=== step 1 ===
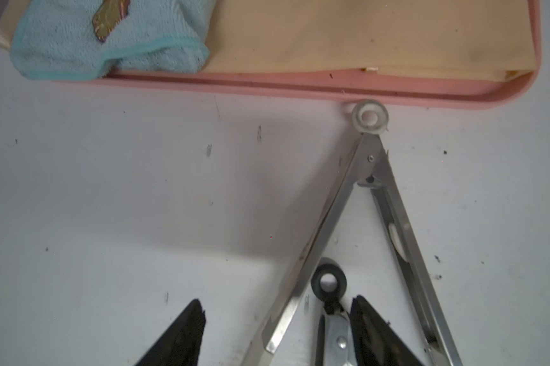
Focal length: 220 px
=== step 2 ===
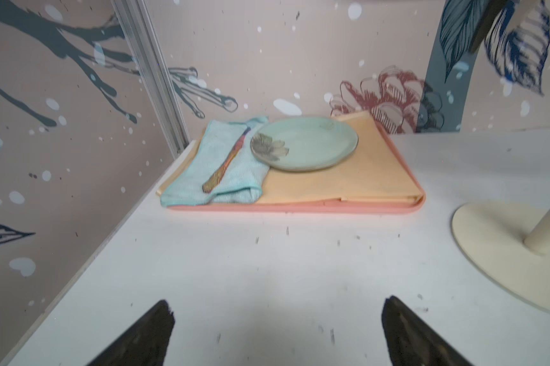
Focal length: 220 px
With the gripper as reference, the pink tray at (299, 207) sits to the right.
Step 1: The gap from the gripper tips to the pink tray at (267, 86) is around 14.0 centimeters.
